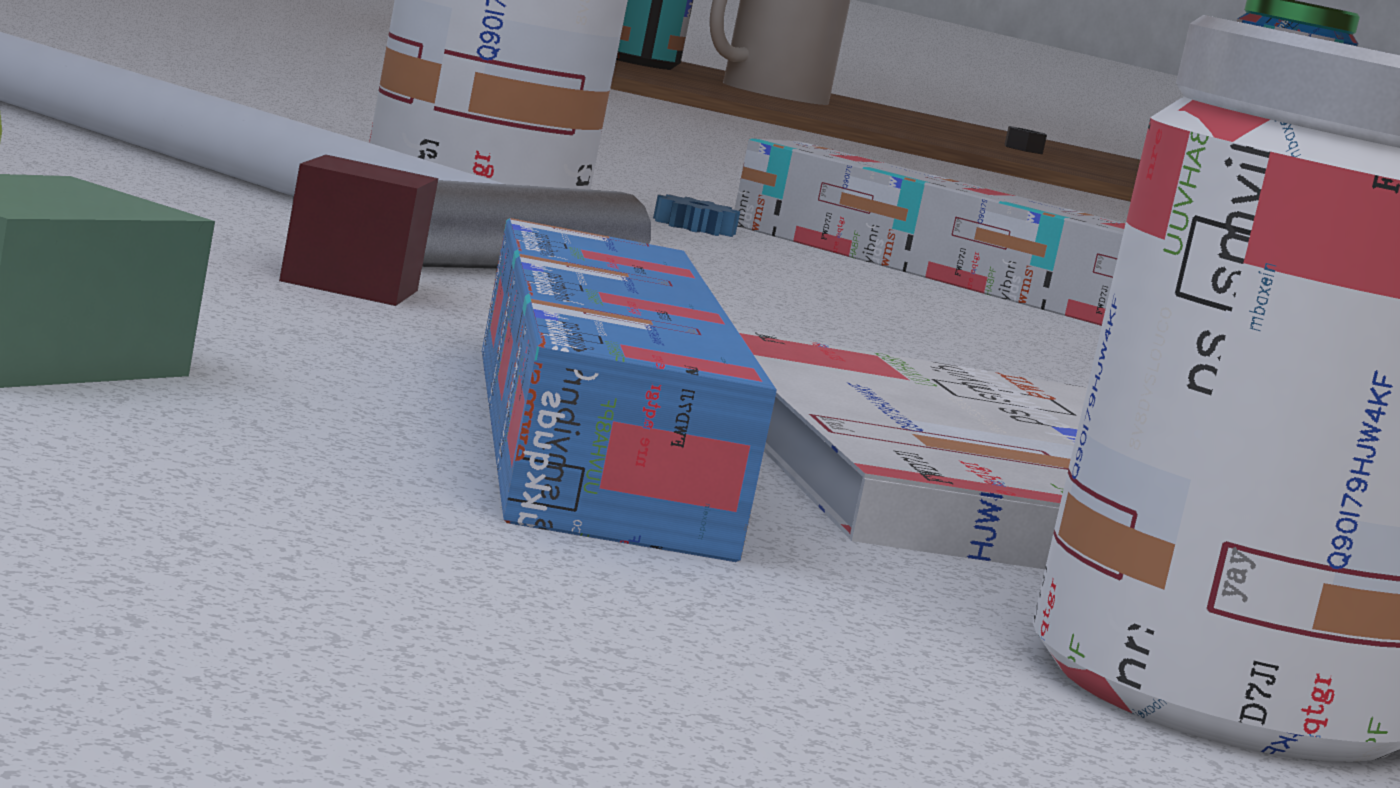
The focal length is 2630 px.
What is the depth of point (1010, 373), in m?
0.843
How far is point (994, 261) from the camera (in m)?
1.030
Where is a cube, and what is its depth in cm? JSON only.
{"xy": [358, 229], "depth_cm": 73.1}
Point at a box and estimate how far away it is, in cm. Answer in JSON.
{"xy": [931, 226], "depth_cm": 104.3}
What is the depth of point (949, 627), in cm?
50.6
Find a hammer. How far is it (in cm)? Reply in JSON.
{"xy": [290, 143], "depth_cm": 89.1}
